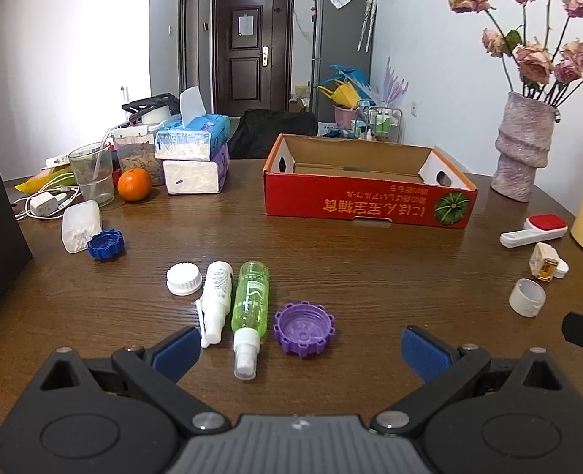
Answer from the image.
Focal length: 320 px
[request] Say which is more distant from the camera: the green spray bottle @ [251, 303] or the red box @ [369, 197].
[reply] The red box
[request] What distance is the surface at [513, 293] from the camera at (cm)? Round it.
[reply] 31 cm
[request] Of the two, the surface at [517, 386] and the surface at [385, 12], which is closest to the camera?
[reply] The surface at [517, 386]
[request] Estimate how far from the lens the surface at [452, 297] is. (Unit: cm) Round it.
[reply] 33 cm
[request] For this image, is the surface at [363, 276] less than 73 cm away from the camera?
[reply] Yes
